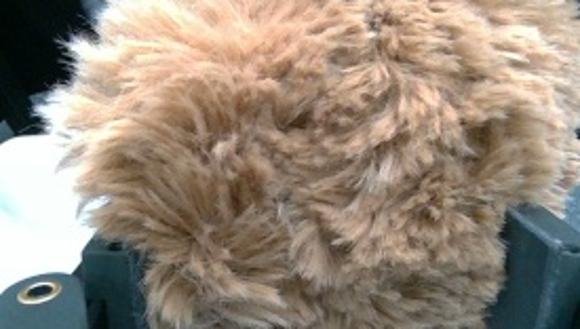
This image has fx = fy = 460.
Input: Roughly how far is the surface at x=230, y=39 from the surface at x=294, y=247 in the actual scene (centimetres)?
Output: 3.7
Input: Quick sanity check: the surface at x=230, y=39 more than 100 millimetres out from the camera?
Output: no
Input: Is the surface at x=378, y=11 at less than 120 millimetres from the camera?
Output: yes
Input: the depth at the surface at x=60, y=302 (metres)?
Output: 0.064
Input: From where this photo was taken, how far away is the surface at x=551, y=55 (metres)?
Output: 0.086
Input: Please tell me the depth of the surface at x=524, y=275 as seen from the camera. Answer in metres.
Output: 0.082
